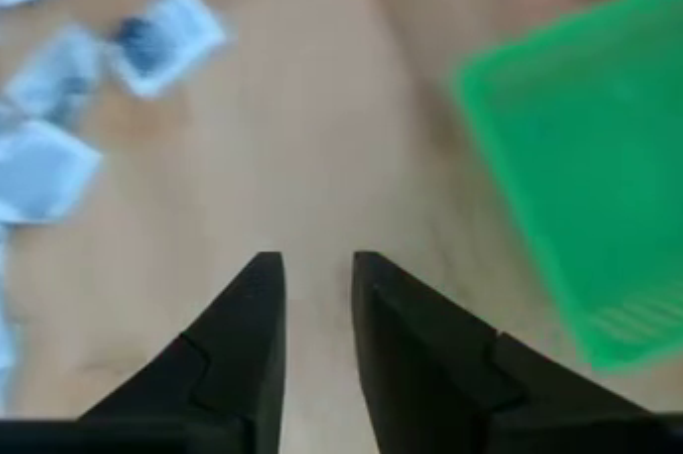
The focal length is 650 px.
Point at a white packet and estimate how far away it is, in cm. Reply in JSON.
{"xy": [24, 179], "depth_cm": 29.4}
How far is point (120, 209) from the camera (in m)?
0.292
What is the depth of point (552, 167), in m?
0.267
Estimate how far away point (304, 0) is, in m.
0.295
